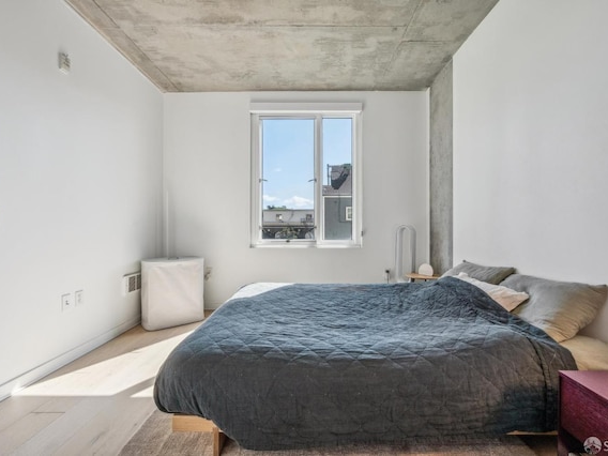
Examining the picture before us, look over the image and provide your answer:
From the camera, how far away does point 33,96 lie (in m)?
2.20

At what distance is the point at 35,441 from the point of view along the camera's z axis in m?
1.58

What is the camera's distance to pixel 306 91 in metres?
3.89

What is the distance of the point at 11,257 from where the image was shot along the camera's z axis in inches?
80.1

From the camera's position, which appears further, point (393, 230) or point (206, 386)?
point (393, 230)

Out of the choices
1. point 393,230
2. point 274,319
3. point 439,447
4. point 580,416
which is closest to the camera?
point 580,416

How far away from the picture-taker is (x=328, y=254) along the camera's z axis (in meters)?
3.93

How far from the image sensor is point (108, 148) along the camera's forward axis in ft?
9.83

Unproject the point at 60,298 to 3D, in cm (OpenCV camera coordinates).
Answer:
(-173, 50, 242)

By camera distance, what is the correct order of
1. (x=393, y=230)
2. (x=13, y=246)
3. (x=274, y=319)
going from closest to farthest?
(x=274, y=319), (x=13, y=246), (x=393, y=230)

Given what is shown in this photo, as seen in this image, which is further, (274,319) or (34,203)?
(34,203)

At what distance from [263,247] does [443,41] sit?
275 cm

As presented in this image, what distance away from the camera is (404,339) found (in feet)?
4.58

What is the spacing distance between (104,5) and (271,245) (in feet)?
8.57

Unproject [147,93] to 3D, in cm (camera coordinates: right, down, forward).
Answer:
(-169, -145, 363)

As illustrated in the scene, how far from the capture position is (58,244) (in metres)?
2.40

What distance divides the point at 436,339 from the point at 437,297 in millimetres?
649

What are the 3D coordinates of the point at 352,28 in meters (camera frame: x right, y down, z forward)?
(0.40, -1.61, 2.67)

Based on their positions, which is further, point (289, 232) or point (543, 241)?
point (289, 232)

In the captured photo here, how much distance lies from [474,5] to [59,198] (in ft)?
10.8

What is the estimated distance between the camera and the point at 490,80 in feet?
8.05

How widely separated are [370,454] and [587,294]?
47.4 inches

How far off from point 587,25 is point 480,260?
162cm
